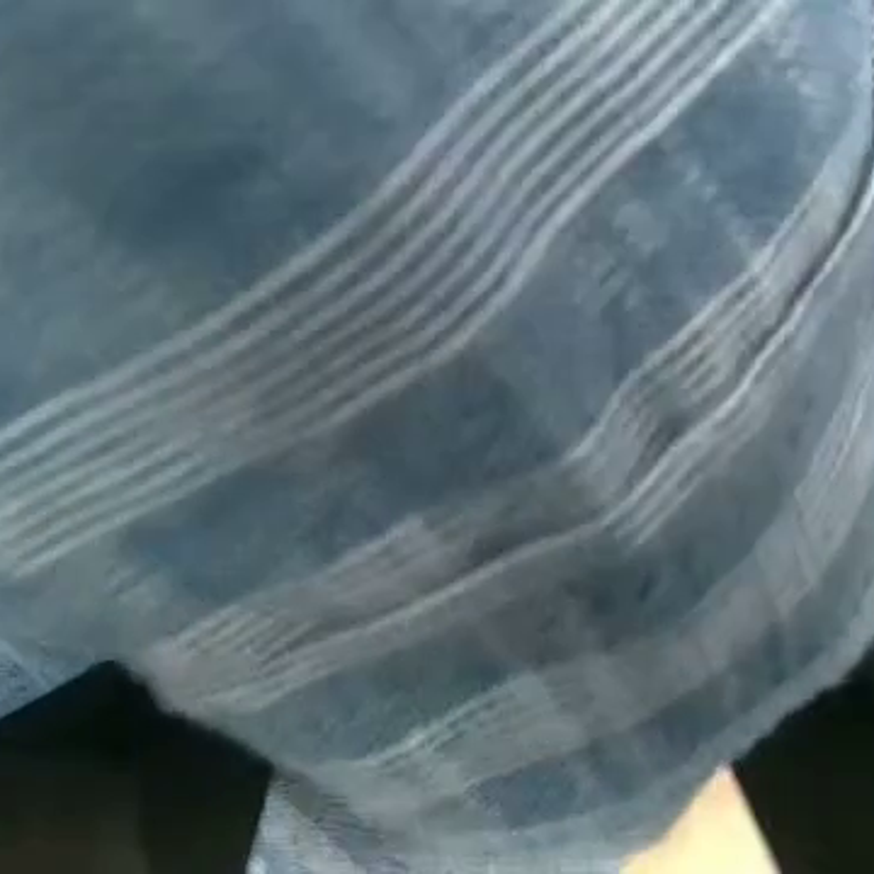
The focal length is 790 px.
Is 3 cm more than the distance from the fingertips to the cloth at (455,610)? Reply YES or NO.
NO
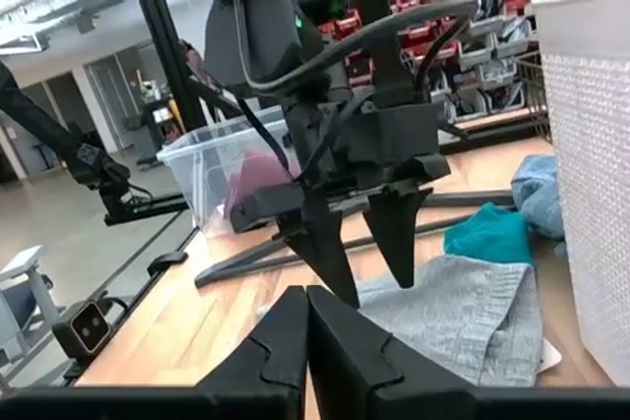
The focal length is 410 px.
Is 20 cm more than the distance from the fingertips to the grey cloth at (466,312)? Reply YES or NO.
NO
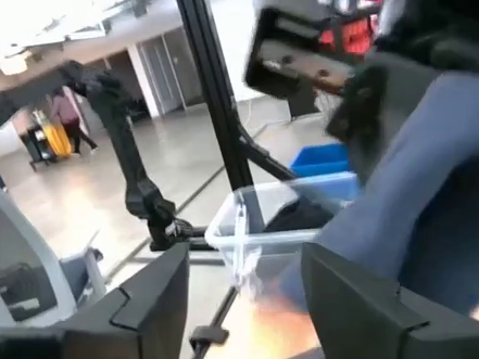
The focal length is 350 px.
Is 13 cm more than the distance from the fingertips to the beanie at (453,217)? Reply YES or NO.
YES
